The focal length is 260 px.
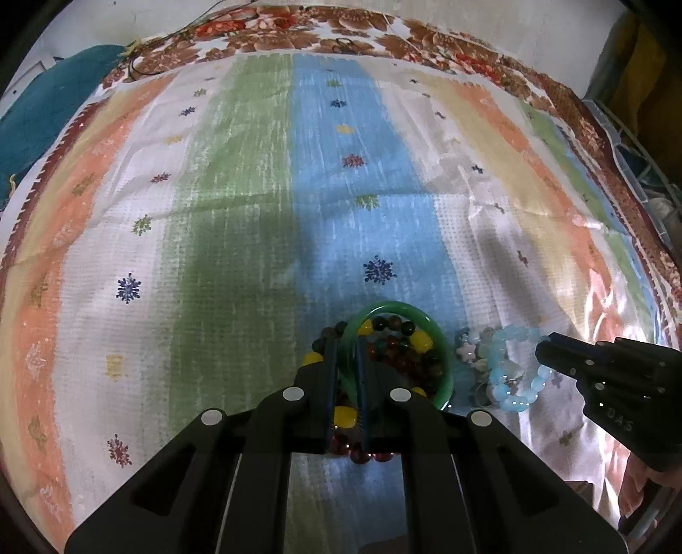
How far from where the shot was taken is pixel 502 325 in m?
0.174

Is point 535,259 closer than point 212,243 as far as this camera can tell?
No

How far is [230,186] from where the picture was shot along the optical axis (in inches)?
7.71

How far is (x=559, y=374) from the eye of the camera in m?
0.160

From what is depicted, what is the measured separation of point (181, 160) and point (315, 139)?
5.40 inches

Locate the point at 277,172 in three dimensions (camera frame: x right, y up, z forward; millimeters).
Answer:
(-59, 94, 209)

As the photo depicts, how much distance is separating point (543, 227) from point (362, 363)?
10.72 inches

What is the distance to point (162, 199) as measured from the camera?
18.0cm

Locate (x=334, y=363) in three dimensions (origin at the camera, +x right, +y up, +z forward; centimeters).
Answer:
(-0.4, -3.2, 9.9)

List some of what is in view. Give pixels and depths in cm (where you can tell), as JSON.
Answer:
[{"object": "striped cloth", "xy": [239, 204], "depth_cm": 18.9}, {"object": "green bangle", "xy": [439, 341]}]

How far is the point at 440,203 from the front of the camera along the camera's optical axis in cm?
21.3

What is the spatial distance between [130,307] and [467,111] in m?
0.501

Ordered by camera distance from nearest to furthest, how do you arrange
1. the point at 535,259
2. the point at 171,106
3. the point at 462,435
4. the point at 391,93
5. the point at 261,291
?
the point at 462,435, the point at 261,291, the point at 535,259, the point at 171,106, the point at 391,93

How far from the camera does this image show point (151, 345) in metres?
0.131

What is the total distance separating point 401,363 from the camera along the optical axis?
0.455 feet

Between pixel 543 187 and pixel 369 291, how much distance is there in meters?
0.310

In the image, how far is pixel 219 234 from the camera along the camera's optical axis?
0.577ft

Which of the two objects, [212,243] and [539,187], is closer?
[212,243]
